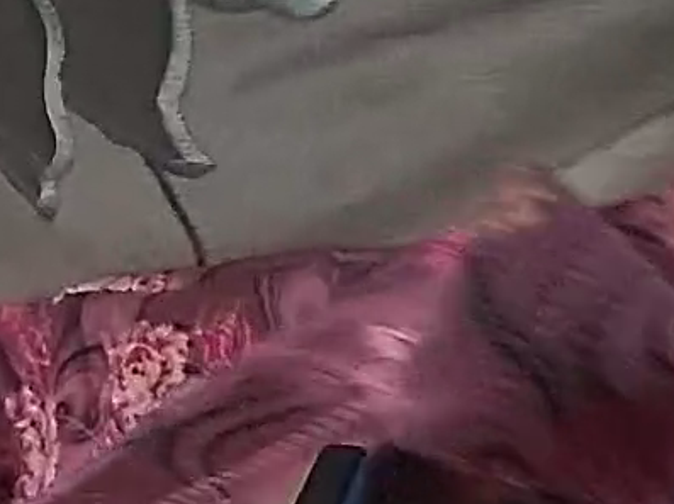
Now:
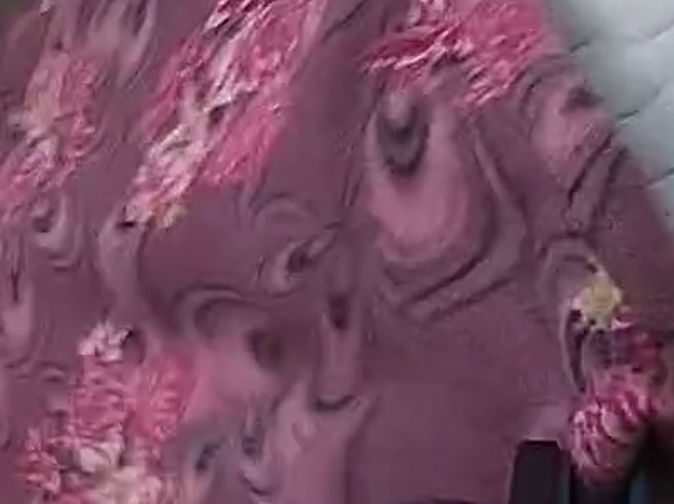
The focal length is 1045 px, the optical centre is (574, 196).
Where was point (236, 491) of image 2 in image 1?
out of view
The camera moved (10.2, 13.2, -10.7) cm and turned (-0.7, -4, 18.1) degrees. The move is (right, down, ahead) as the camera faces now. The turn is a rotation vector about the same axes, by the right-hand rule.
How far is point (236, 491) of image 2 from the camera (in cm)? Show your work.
In image 1: out of view, so can't triangulate
Depth by eye ≈ 16.3 cm
